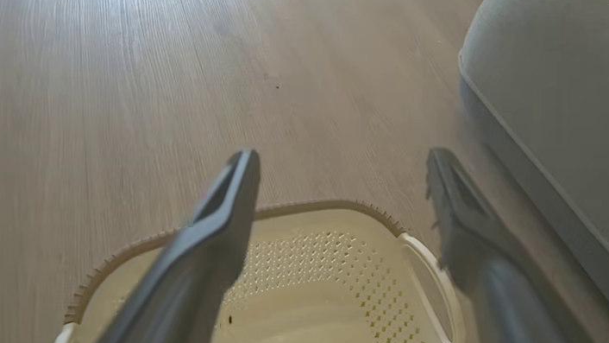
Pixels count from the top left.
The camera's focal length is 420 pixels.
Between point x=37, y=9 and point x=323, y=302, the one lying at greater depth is point x=37, y=9.
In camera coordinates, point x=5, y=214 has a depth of 0.565 m.
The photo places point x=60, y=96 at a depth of 0.682 m.
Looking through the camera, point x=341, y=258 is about 0.491 m away.
